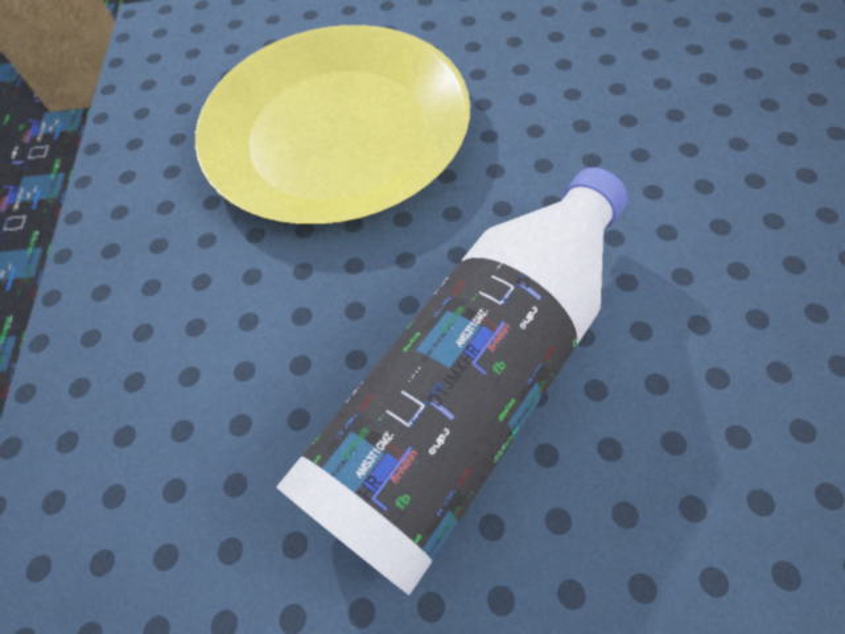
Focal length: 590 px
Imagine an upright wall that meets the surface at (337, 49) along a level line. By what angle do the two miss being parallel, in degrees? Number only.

63

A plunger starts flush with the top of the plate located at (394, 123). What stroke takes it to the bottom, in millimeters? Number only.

15

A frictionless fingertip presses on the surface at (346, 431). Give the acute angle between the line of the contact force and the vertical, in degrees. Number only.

31

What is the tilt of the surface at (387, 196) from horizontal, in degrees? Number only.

27

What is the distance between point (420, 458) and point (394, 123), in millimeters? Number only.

249

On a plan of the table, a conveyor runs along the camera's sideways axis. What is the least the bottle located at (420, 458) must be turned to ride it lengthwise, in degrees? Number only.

54

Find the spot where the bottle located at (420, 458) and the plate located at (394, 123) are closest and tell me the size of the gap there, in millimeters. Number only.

62

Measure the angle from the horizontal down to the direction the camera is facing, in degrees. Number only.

61

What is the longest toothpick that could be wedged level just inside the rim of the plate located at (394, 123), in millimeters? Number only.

175

